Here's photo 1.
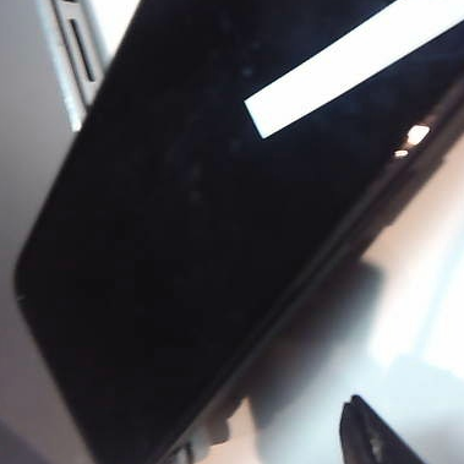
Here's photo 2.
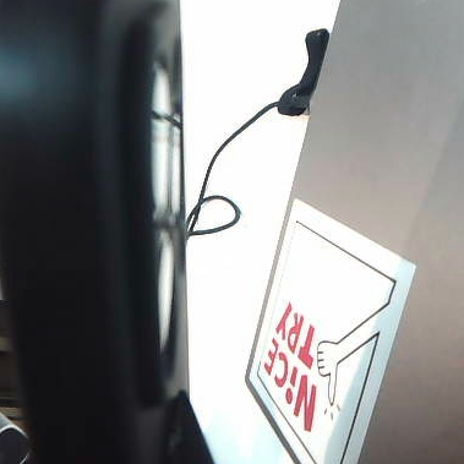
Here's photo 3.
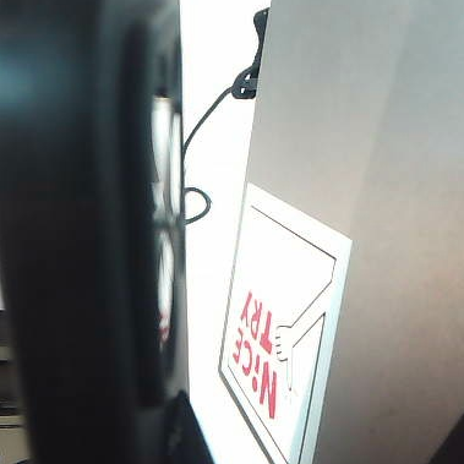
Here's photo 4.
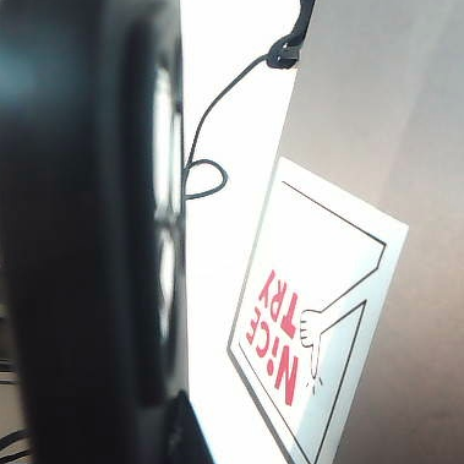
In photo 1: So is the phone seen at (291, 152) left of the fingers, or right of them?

right

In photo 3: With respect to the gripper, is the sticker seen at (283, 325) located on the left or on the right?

right

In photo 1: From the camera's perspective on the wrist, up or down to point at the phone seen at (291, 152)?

up

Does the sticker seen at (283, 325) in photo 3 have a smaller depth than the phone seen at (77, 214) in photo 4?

no

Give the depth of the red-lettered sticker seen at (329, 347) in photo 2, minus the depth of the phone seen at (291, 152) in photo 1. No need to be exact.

0.11 metres

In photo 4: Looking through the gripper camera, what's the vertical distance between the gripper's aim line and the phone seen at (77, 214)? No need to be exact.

up by 0.05 metres

